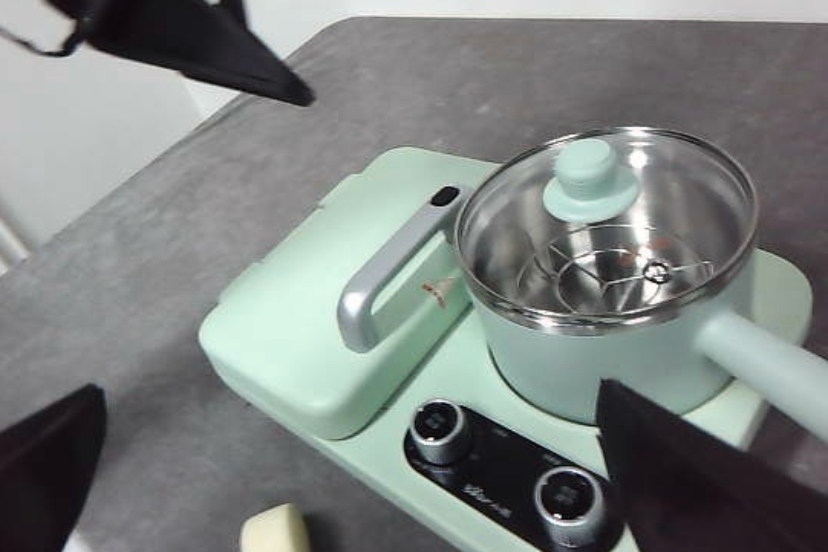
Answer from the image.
Compared with the jaws, the mint-green cylindrical steamer pot at (605, 242) is off to the right.
The camera sees the mint-green cylindrical steamer pot at (605, 242) at a depth of 37.9 centimeters.
